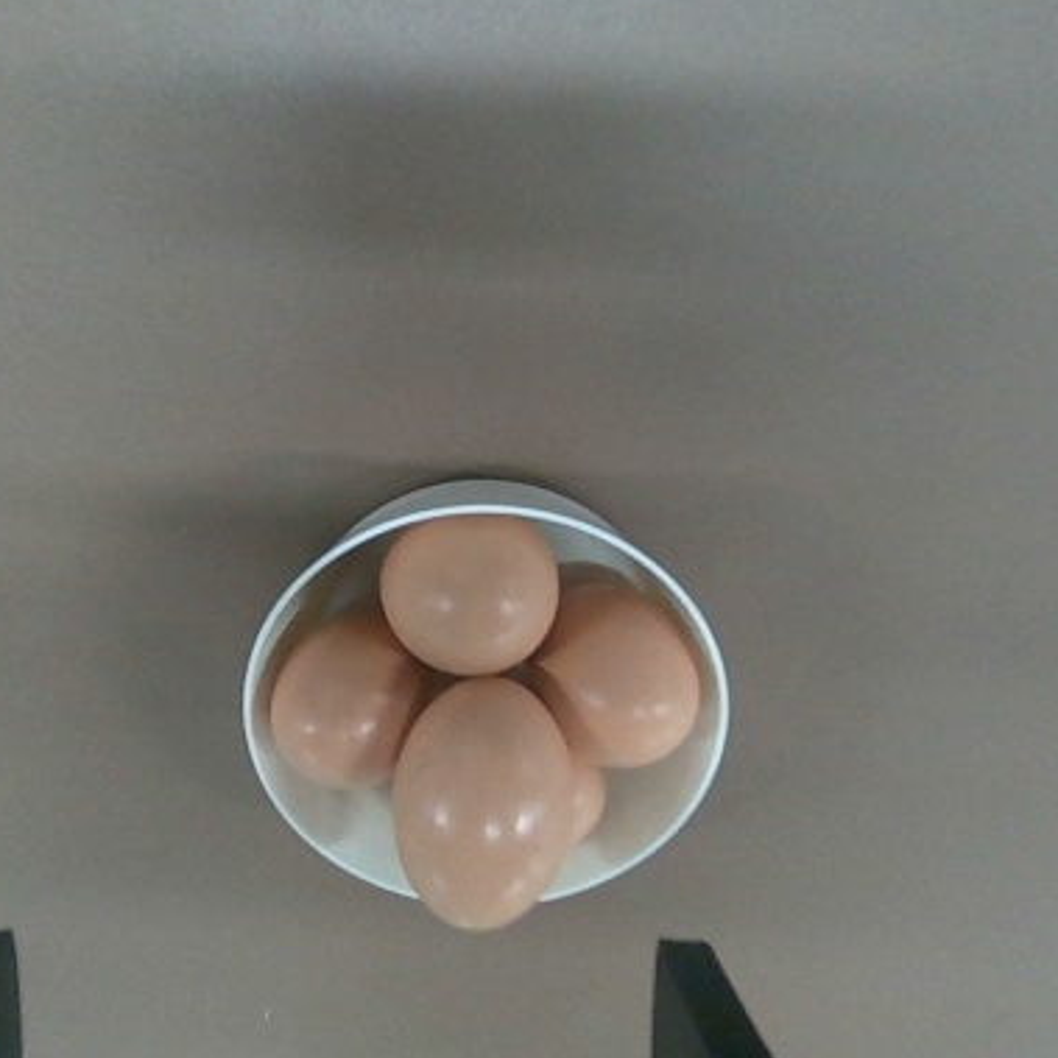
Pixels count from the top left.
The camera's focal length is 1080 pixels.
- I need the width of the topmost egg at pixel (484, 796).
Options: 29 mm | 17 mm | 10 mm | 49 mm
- 49 mm
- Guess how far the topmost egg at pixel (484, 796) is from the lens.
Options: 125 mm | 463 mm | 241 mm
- 241 mm
